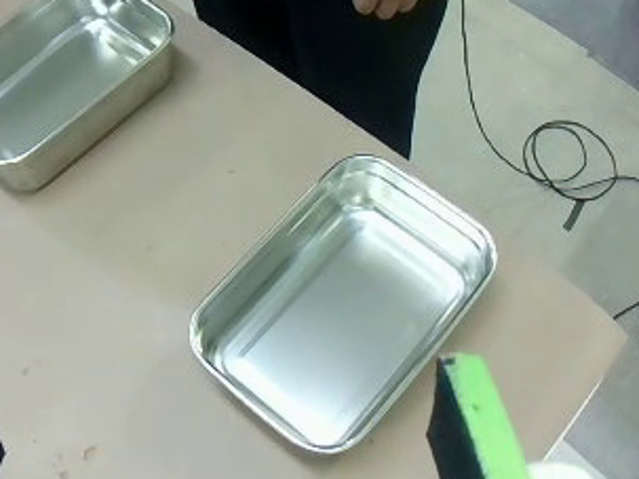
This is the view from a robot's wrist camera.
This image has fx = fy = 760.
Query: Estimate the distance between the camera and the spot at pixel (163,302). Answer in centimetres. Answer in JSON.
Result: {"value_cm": 51.3}
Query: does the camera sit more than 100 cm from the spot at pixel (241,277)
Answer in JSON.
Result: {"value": false}
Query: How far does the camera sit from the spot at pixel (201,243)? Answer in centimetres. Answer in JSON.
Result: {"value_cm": 53.5}
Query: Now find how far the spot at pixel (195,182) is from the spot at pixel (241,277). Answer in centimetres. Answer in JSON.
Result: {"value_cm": 10.9}
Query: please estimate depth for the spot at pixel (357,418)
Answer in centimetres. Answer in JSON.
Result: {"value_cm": 47.8}
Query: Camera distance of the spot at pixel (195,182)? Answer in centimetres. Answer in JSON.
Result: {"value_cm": 56.0}
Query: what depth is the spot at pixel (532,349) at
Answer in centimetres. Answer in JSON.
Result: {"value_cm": 51.0}
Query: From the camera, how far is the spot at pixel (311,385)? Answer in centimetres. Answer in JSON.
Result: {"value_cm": 49.0}
